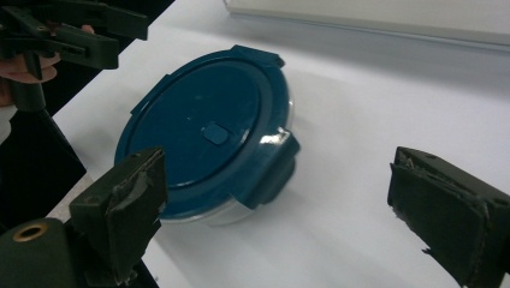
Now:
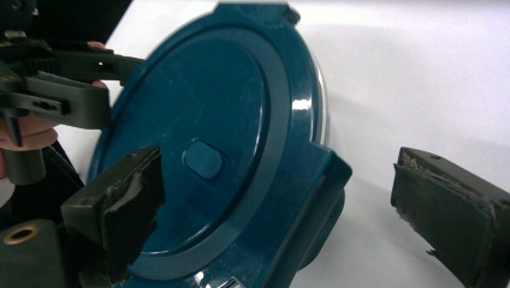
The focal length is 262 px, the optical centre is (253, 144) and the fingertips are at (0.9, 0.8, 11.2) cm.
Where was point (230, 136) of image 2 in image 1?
[234, 121]
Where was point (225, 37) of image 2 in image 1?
[236, 66]
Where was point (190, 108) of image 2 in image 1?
[210, 106]
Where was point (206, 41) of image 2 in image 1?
[222, 67]
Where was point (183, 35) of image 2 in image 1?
[207, 60]
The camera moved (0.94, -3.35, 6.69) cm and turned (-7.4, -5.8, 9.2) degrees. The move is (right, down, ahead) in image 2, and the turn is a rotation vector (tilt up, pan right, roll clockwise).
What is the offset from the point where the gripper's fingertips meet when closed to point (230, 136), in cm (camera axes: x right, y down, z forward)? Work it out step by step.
In image 1: (234, 121)
Lens distortion: small
Corrected for the turn = (234, 121) rotated by (7.4, 5.8, -9.2) degrees = (254, 88)
Shift in y = 88 - 136 = -48 px
Pixels from centre = 88 - 144 = -56 px
Depth = (focal length · move down - pixels from centre · move ahead) / shift = (262 · (-3.35) - (-56) · 6.69) / (-48) = (-877.7 - (-374.64)) / (-48) = -503.06 / (-48) = 10.5 cm
Right of the camera = (x - centre x) · depth / focal length = (230 - 253) · 10.5 / 262 = -0.9 cm
Down from the camera = (y - centre y) · depth / focal length = (136 - 144) · 10.5 / 262 = -0.3 cm
Offset = (right, down, depth) - fingertips = (-0.9, -0.3, 10.5) - (0.9, 0.8, 11.2) = (-1.8, -1.1, -0.7) cm
Would the fingertips close on that exact spot? maybe
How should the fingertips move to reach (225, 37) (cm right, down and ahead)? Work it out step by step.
In image 1: (236, 66)
Lens distortion: small
Corrected for the turn = (236, 66) rotated by (7.4, 5.8, -9.2) degrees = (247, 30)
Shift in x = 247 - 225 = 22 px
Pixels from centre = 247 - 253 = -6 px
Depth = (focal length · move right - pixels from centre · move ahead) / shift = (262 · 0.94 - (-6) · 6.69) / 22 = (246.28 - (-40.14)) / 22 = 286.42 / 22 = 13.0 cm
Right of the camera = (x - centre x) · depth / focal length = (225 - 253) · 13.0 / 262 = -1.4 cm
Down from the camera = (y - centre y) · depth / focal length = (37 - 144) · 13.0 / 262 = -5.3 cm
Offset = (right, down, depth) - fingertips = (-1.4, -5.3, 13.0) - (0.9, 0.8, 11.2) = (-2.3, -6.1, 1.8) cm
Would the fingertips close on that exact spot? no
